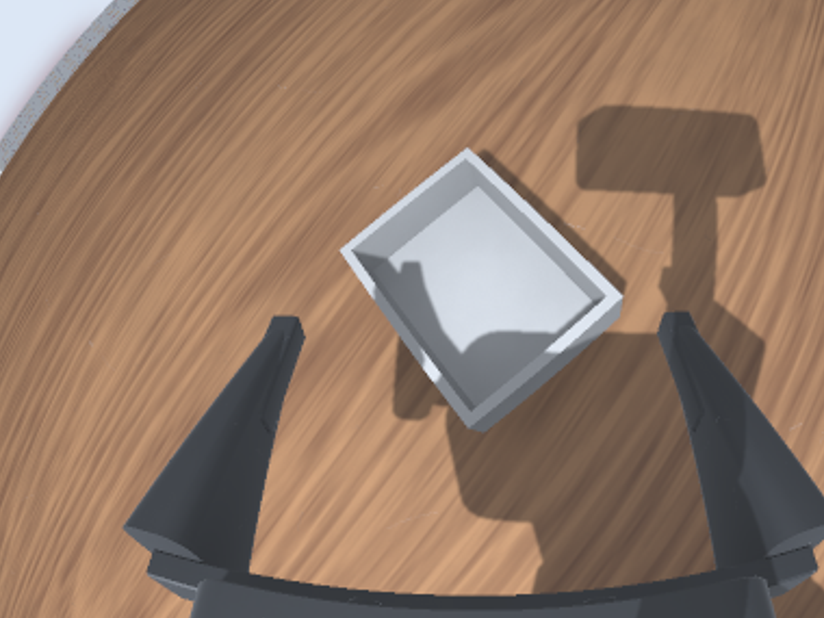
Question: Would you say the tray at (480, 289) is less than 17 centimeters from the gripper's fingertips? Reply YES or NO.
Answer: YES

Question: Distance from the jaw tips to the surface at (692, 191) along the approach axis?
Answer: 9.6 centimeters

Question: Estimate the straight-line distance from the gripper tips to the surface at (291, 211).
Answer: 17.5 centimeters

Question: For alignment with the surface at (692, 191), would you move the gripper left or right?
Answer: right

